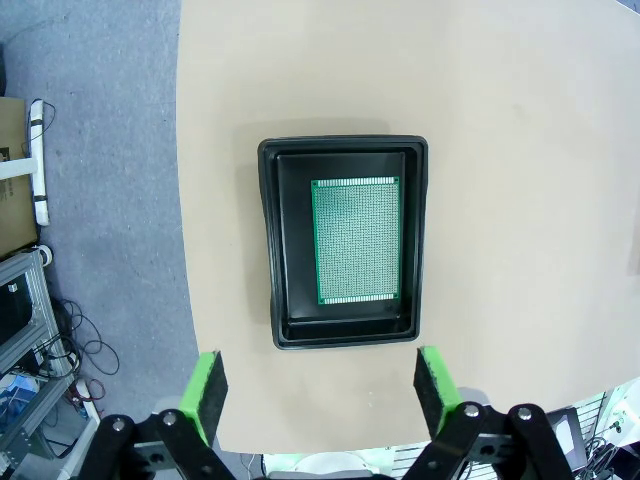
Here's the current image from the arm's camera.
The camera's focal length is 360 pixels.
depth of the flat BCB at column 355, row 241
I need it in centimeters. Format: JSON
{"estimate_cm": 33.0}
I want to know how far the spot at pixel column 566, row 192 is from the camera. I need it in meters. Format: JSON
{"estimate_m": 0.333}
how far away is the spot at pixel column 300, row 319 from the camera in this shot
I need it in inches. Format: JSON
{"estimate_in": 13.7}
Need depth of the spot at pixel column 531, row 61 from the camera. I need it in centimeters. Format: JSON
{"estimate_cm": 29.2}
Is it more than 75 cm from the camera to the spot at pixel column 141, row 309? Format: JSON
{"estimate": true}
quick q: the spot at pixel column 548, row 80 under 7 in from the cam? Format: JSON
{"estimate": false}
